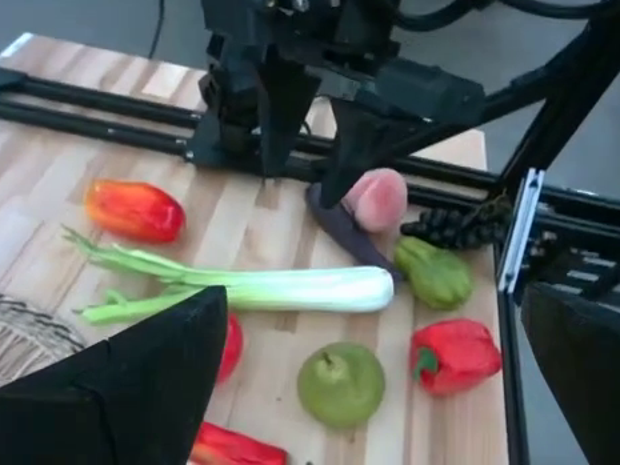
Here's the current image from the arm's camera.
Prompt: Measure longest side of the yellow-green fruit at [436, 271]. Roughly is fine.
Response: 4 inches

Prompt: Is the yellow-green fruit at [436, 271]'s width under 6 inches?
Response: Yep

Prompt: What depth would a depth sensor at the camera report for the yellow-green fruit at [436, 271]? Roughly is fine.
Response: 19 inches

